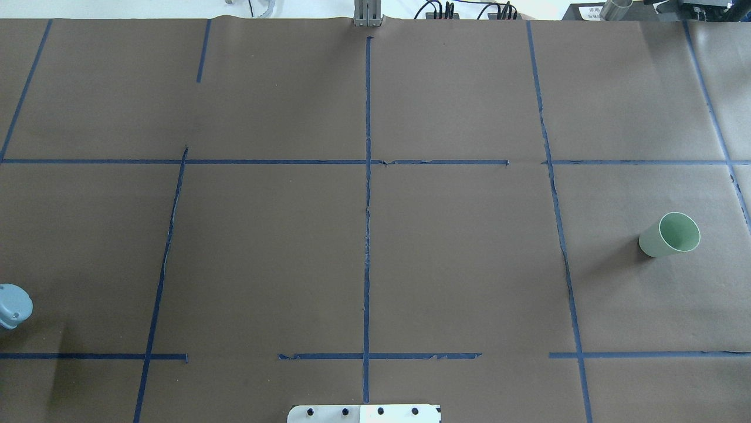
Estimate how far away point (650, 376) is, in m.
0.75
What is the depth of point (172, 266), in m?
0.81
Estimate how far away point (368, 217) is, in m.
0.85
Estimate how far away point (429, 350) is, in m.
0.76
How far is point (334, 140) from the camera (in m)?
0.92
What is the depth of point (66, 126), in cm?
92.4
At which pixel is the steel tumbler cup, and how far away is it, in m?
(611, 11), 1.077 m
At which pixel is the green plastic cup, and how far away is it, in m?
(675, 232), 0.806 m
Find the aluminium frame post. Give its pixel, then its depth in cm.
(366, 13), 99.2 cm
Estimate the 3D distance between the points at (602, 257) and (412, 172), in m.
0.42
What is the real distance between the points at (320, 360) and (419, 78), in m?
0.66
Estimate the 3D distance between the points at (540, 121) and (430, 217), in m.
0.35
